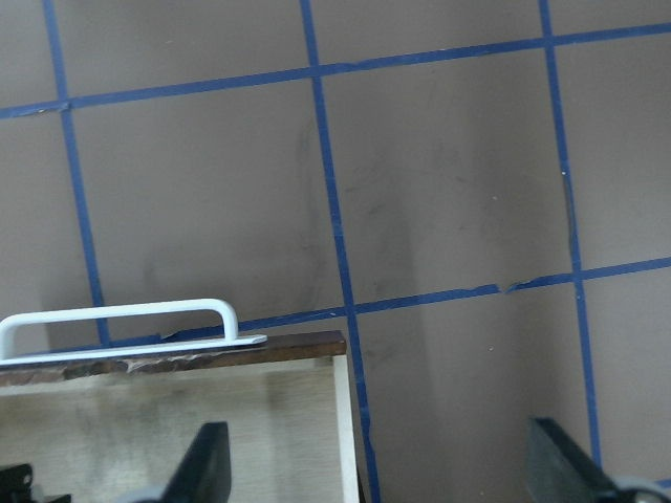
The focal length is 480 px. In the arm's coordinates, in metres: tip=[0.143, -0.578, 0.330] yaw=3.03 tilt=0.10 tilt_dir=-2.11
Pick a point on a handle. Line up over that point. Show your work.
Handle: pixel (11, 324)
Spot straight below the gripper: (347, 340)
Offset right in the picture: about -0.237 m
Offset up in the picture: about 0.011 m
Picture right, in the arm's axes = (cos(yaw), sin(yaw)) = (cos(3.03), sin(3.03)) = (-0.994, 0.111)
Picture up, in the arm's axes = (-sin(yaw), cos(yaw)) = (-0.111, -0.994)
Move = offset right * picture right + offset up * picture up = -0.237 * (-0.994, 0.111) + 0.011 * (-0.111, -0.994) = (0.234, -0.037) m
New position = tip + move = (0.143, -0.578) + (0.234, -0.037) = (0.377, -0.615) m
Distance to move = sqrt(0.234^2 + (-0.037)^2) = 0.237 m
Lined up before the move (within 0.02 m)? 0.237 >= 0.02, so no
